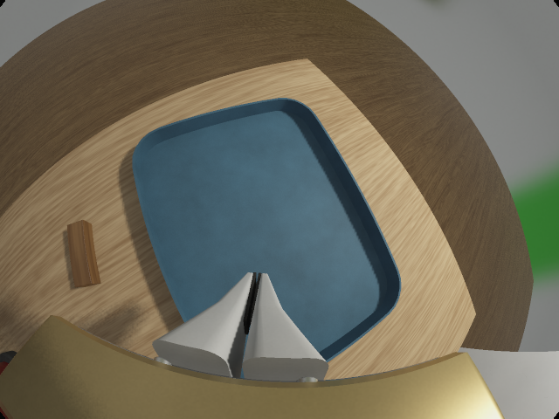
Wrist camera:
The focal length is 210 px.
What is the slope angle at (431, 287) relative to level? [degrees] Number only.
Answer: 0
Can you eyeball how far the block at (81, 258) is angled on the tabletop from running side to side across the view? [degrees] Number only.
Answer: 70
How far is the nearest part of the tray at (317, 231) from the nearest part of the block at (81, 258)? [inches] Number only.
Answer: 2.6
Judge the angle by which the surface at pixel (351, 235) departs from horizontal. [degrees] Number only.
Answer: 0
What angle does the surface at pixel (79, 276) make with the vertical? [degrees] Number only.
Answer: 90
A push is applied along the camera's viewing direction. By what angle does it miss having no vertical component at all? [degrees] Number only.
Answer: 67
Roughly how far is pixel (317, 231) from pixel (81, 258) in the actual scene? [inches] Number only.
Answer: 9.0
